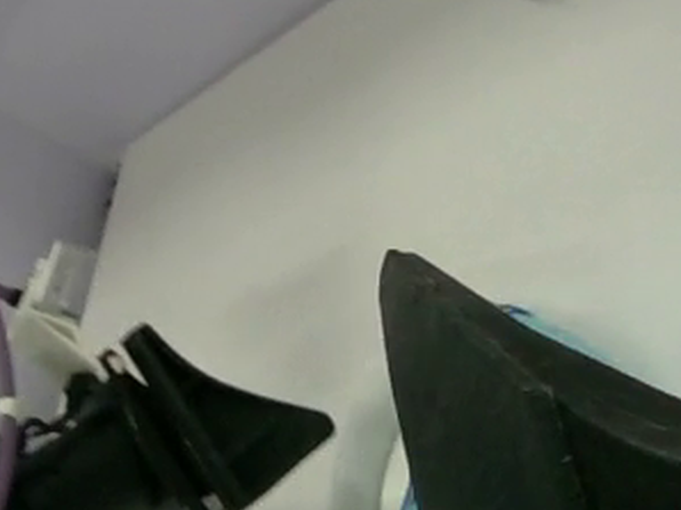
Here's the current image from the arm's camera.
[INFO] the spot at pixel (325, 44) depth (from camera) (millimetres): 815
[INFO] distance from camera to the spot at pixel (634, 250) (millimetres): 489
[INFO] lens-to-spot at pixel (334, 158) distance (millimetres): 726
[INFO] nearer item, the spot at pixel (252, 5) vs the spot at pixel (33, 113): spot at pixel (252, 5)
